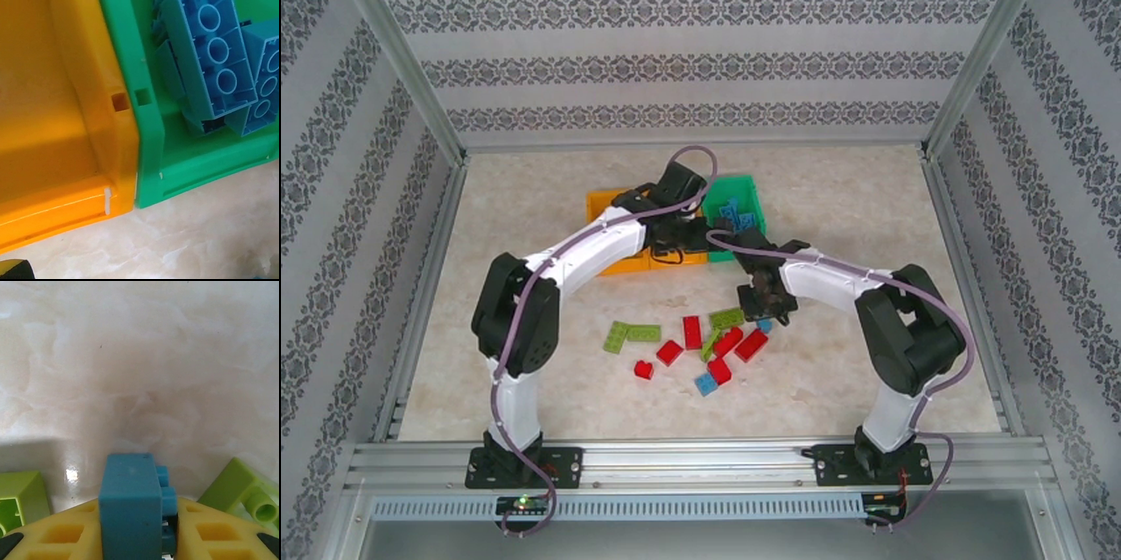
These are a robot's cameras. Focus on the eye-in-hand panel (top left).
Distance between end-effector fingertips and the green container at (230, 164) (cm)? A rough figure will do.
11 cm.
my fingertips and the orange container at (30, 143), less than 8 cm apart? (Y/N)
N.
